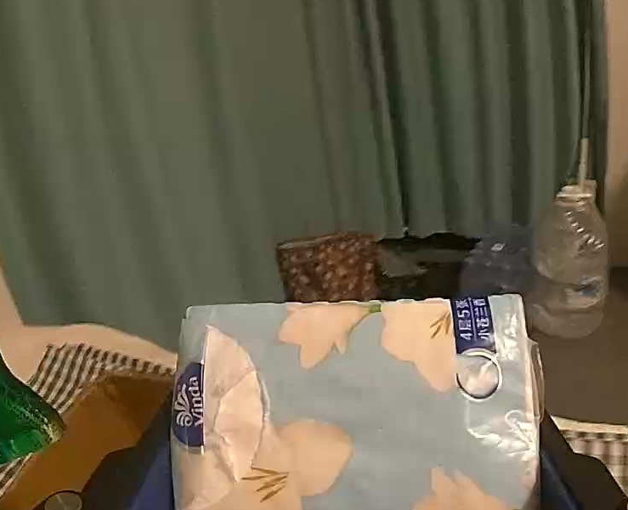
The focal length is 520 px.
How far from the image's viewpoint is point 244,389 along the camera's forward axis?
8.9 cm

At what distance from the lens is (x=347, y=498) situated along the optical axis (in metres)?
0.08

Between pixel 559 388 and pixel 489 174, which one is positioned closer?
pixel 559 388

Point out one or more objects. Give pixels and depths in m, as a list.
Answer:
- cardboard box (84, 433): 0.379 m
- light blue tissue pack (356, 416): 0.085 m

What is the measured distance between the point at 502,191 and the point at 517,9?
712 mm

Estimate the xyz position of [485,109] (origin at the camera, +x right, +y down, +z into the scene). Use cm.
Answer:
(63.7, -55.1, 184.2)

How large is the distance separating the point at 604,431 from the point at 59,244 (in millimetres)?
906

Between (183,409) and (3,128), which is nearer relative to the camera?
(183,409)

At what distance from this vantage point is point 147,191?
3.434 ft

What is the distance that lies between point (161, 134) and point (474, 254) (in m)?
1.03

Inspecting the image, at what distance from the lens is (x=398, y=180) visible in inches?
82.26

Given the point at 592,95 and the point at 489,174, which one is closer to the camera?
the point at 592,95

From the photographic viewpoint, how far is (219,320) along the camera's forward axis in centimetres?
9.6

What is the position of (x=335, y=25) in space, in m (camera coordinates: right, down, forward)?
(0.065, -0.817, 1.740)

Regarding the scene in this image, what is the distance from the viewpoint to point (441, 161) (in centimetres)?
200.8

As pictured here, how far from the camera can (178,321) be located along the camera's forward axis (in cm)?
116.4

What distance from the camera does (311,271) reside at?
170.1 centimetres
